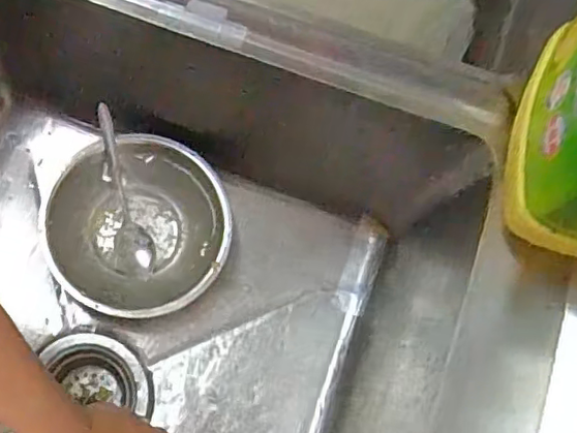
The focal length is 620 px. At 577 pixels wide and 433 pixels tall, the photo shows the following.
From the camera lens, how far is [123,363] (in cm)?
53.4

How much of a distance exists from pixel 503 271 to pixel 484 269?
1.1cm

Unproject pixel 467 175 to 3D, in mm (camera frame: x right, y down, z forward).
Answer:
(119, -29, 485)

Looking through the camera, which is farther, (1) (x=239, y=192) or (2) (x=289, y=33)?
(1) (x=239, y=192)

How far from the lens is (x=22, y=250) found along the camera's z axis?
1.813 ft

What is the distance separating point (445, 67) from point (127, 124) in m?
0.28

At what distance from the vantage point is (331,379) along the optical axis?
0.57 metres

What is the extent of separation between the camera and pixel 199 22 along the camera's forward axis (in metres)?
0.44

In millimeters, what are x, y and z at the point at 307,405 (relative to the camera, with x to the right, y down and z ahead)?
(13, 165, 563)

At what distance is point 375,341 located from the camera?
588mm

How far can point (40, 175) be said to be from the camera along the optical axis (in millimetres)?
564

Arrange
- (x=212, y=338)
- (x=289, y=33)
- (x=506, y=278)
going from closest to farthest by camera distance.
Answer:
(x=289, y=33)
(x=506, y=278)
(x=212, y=338)

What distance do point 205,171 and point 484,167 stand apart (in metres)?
0.22

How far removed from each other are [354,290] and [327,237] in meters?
0.06

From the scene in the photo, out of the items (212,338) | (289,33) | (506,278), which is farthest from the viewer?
(212,338)

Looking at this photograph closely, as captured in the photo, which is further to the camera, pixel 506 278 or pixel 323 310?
pixel 323 310

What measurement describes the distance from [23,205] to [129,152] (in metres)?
0.12

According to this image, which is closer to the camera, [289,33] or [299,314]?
[289,33]

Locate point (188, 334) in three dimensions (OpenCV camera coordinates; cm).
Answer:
(-9.1, 10.7, 55.8)

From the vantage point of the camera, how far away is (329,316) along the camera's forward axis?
1.954 feet

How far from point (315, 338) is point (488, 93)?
25.1cm

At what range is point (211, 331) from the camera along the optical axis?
56.3 centimetres

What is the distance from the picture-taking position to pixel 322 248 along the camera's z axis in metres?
0.61
